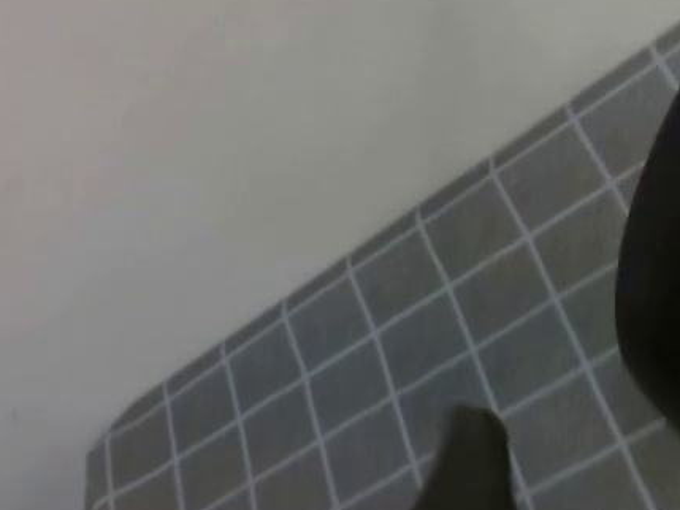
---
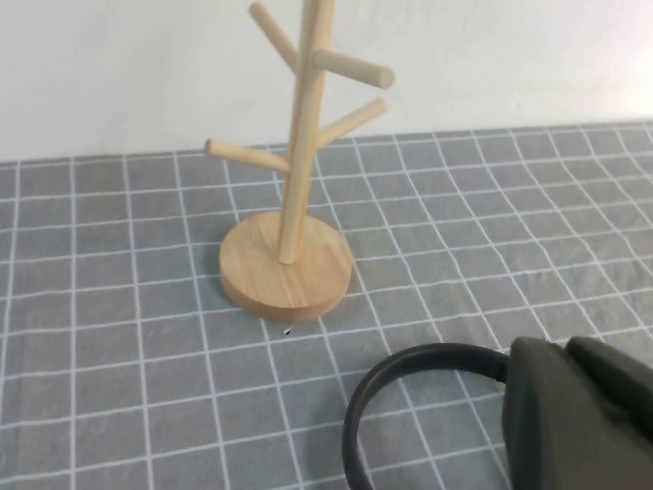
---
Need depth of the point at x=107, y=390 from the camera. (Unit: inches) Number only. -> 17.9
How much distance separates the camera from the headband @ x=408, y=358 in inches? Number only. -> 19.2
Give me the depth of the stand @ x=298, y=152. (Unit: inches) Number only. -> 18.0
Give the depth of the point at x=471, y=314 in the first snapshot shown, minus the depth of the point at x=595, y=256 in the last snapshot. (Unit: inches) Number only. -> -5.6
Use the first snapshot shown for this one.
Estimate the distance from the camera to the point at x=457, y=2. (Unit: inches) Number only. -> 17.4
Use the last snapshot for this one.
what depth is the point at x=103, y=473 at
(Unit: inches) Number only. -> 16.2
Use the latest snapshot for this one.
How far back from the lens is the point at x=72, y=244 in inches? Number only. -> 21.5
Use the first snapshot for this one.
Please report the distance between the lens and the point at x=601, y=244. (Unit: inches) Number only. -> 17.8
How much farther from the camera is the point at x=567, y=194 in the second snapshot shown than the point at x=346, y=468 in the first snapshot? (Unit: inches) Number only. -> 8.0
